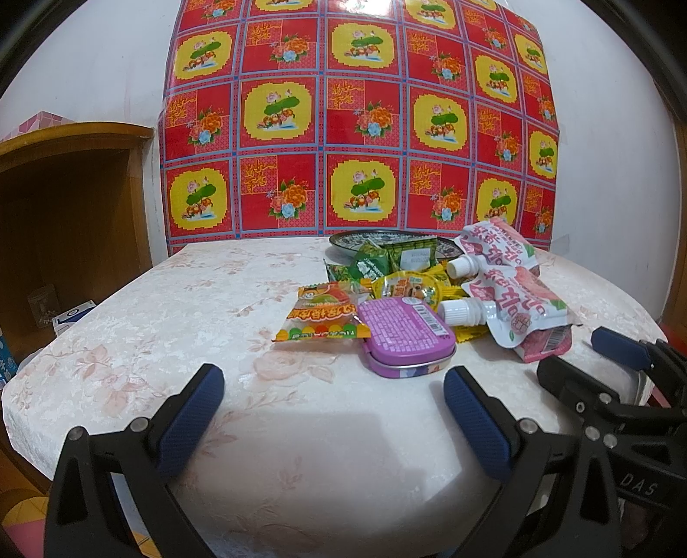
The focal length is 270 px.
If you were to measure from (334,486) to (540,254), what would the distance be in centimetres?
45.3

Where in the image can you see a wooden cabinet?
[62,214]

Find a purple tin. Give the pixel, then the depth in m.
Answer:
(405, 339), 0.126 m

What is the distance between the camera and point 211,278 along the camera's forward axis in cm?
24.5

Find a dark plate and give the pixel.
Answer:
(383, 240)

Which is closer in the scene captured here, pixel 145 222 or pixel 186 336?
pixel 186 336

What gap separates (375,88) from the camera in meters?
0.382

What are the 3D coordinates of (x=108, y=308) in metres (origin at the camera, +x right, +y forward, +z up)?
(-0.212, 0.168, -0.024)

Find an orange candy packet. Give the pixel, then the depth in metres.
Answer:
(322, 318), 0.138 metres

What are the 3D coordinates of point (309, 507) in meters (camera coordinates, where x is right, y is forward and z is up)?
(-0.010, 0.060, -0.071)

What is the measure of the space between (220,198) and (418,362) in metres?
0.430

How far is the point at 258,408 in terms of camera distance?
0.100 metres

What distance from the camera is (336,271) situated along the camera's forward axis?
0.200 metres

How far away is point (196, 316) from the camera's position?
170 millimetres

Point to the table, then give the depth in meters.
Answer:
(170,326), 0.155 meters

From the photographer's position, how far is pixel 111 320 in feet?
0.497

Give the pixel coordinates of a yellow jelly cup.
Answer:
(409, 290)

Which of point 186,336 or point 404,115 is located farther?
point 404,115

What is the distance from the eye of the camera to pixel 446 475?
70 mm

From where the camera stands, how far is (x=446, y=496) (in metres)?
0.062

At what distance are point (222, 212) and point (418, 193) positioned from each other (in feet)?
1.169

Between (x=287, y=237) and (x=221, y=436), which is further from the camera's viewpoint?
(x=287, y=237)

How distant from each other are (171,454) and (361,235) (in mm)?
372
